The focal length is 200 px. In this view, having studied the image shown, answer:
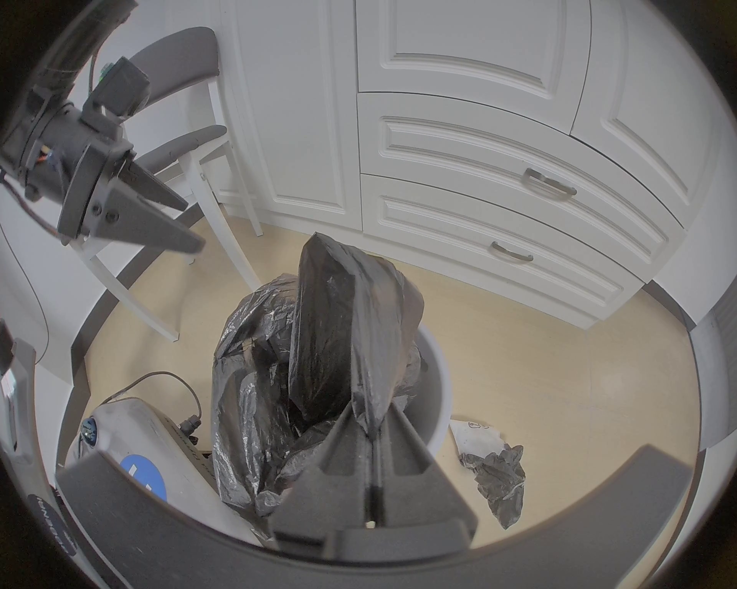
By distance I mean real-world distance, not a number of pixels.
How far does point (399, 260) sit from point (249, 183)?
0.617m

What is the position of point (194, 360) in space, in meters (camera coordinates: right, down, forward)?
(-0.478, 0.180, 0.419)

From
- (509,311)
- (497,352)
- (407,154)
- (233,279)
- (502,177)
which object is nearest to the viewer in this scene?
(502,177)

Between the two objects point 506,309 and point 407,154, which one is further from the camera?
point 506,309

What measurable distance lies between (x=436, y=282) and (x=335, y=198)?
1.240 ft

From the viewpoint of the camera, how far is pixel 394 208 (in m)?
0.473

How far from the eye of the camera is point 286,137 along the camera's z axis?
0.420m

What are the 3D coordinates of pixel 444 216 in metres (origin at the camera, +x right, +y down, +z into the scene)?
(0.179, -0.183, 0.431)

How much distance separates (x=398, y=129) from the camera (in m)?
0.321

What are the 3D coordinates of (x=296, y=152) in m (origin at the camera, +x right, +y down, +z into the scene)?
(-0.196, -0.384, 0.448)

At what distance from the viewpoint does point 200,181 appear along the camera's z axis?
0.793 feet

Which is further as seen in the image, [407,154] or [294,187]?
[294,187]

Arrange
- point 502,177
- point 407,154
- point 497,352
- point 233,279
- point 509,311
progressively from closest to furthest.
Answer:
point 502,177
point 407,154
point 497,352
point 509,311
point 233,279

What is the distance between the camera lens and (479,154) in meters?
0.292

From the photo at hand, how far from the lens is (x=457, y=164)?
1.073 ft

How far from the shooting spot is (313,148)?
16.67 inches

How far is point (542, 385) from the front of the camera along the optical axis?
36.9cm

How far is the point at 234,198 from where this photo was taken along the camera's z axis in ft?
2.333

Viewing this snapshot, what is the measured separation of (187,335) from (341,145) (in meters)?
0.674

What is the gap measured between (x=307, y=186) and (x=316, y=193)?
34 mm

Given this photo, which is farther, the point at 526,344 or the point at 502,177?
the point at 526,344

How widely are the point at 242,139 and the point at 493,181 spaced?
2.334ft

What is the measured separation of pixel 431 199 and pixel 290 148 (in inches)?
15.77
